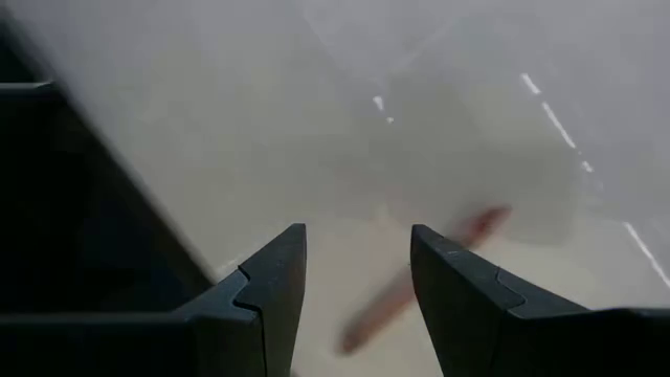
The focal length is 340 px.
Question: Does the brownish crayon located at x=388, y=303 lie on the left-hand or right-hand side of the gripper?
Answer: right

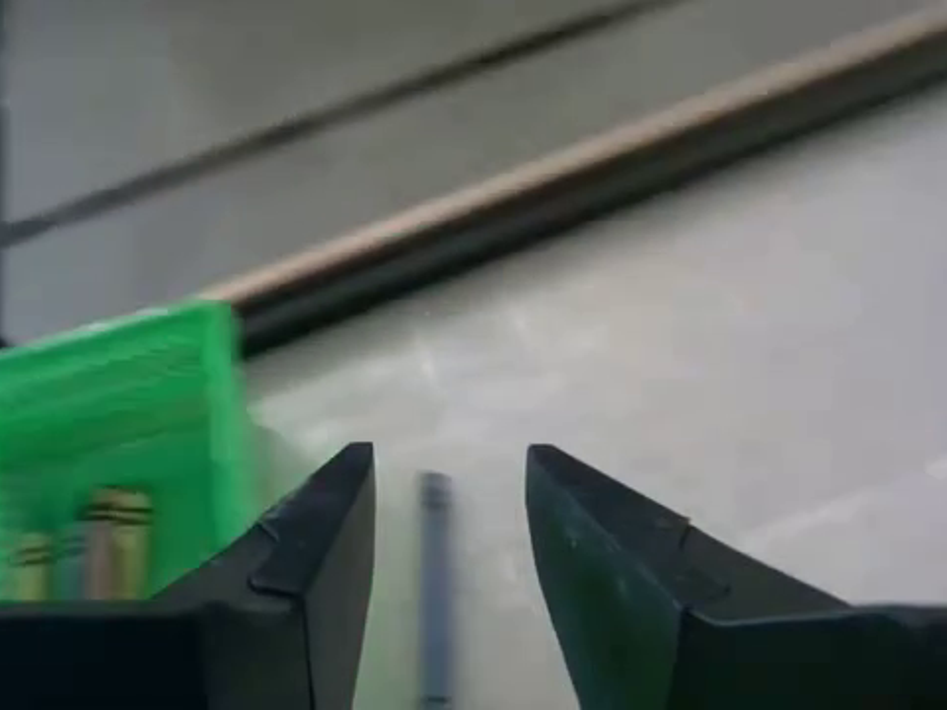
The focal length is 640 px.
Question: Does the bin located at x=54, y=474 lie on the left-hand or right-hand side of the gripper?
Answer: left

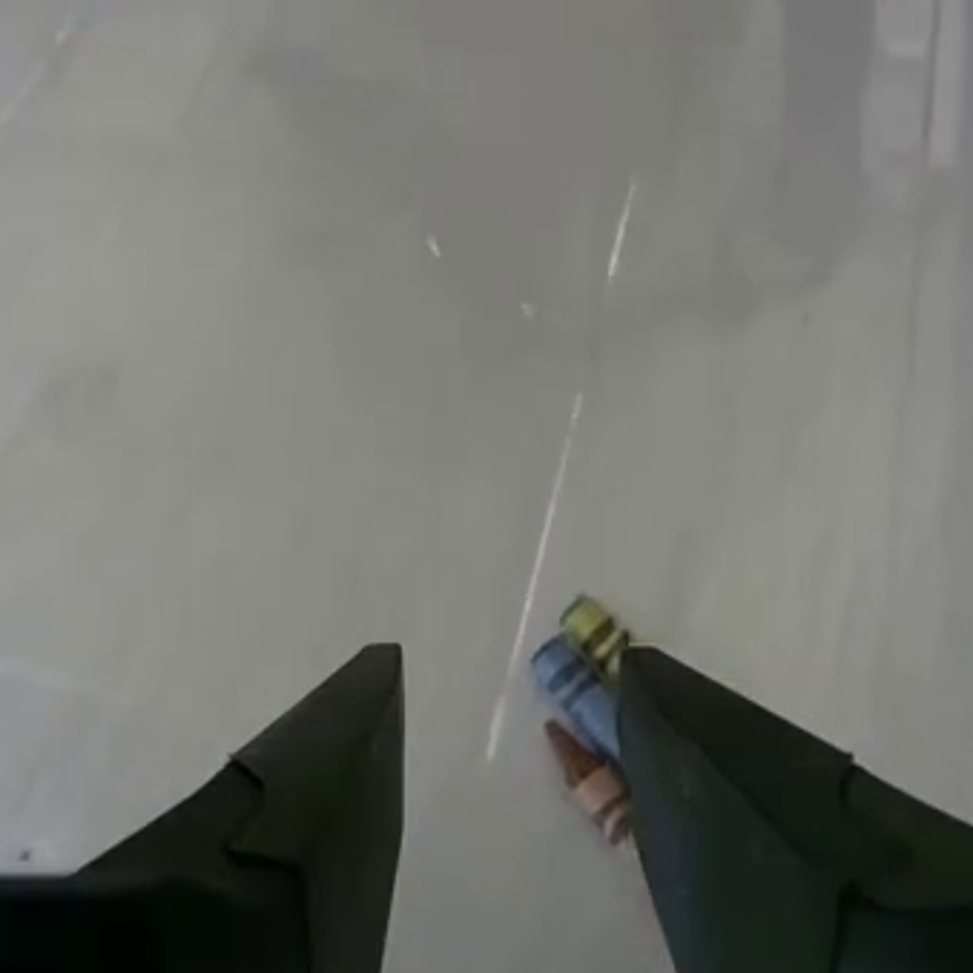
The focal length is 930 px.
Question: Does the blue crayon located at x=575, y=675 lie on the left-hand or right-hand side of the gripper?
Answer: right

